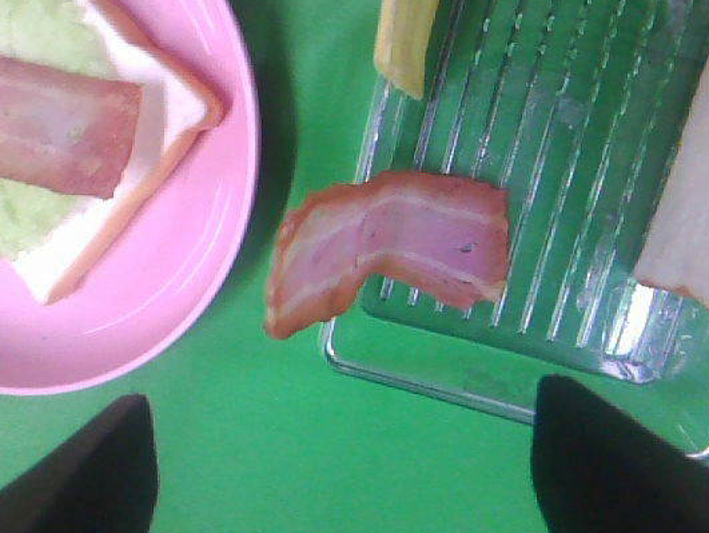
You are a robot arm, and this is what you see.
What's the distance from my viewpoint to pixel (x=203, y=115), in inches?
9.5 inches
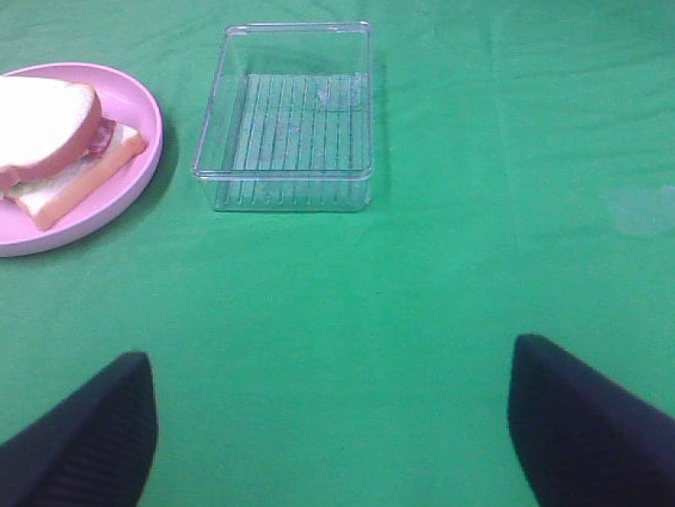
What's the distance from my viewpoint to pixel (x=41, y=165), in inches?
16.8 inches
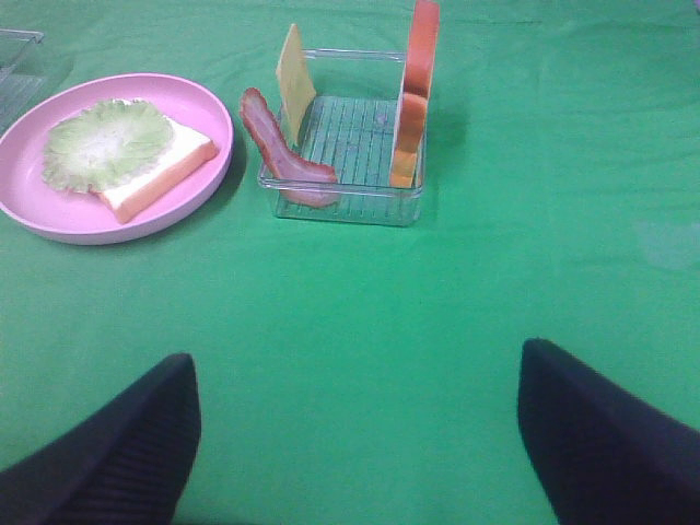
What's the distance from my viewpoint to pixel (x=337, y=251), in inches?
17.3 inches
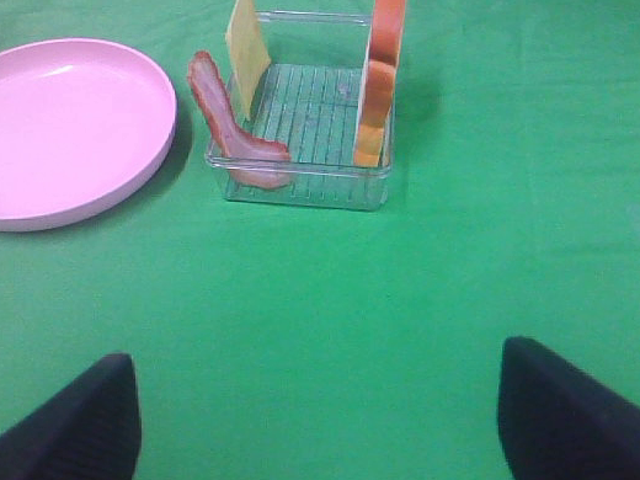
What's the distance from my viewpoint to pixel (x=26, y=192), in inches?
17.9 inches
